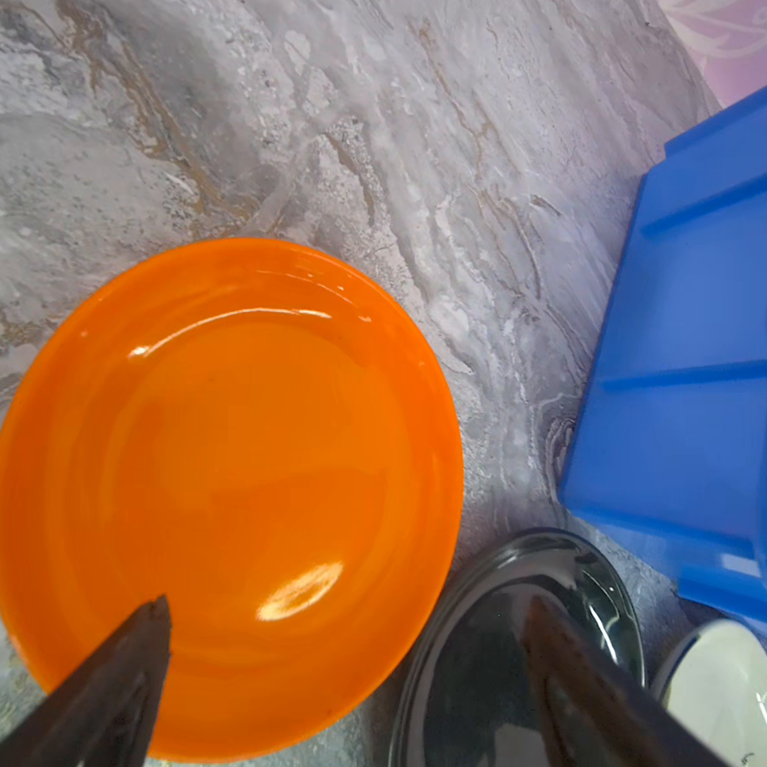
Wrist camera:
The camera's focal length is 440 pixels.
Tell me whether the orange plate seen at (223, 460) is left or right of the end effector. left
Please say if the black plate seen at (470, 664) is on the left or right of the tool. right
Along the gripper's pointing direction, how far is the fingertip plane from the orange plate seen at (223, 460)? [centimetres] around 5.1 cm
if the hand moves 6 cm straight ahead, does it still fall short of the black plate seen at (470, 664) nope
